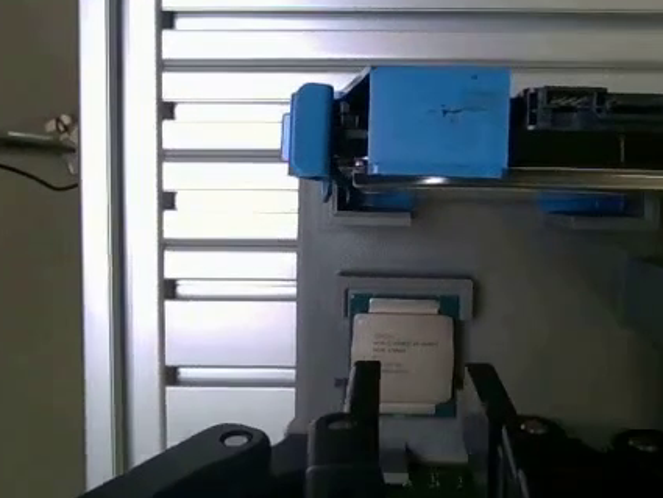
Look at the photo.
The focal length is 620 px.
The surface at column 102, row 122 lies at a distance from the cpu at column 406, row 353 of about 16.7 cm.
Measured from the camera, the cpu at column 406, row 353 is 25.5 cm away.
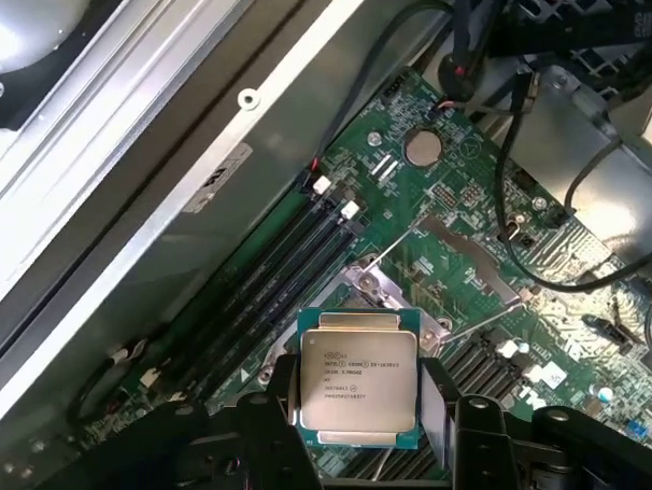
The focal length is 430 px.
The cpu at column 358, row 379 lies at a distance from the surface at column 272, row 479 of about 7.1 cm.
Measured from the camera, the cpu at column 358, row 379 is 14.1 cm away.
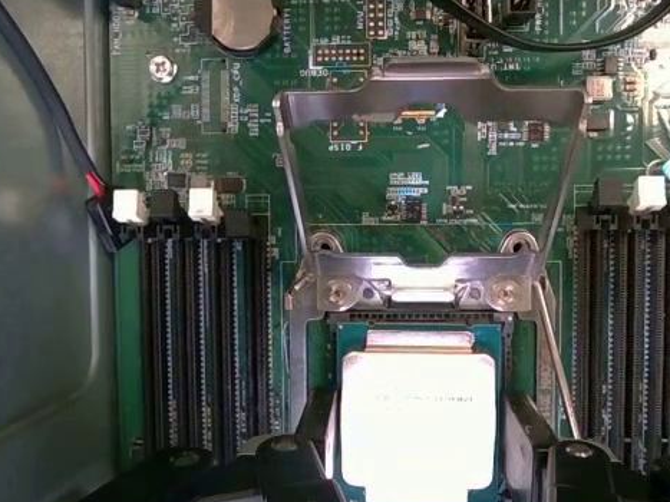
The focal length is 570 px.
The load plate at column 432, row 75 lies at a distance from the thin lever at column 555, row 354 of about 9.1 cm.
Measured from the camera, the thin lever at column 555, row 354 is 15.4 cm away.
